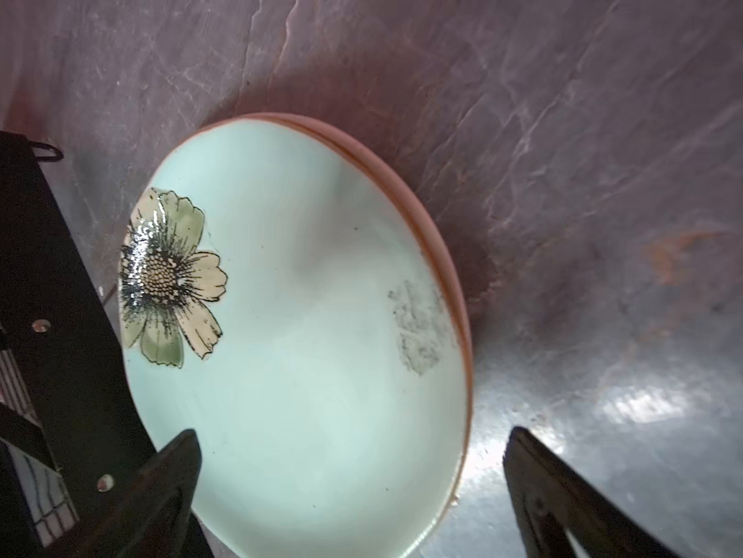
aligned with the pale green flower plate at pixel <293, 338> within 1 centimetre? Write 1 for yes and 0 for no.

0

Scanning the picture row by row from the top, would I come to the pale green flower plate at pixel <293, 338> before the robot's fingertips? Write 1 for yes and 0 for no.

1

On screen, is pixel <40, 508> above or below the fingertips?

below

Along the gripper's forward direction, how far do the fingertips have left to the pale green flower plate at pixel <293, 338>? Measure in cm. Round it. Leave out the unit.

6

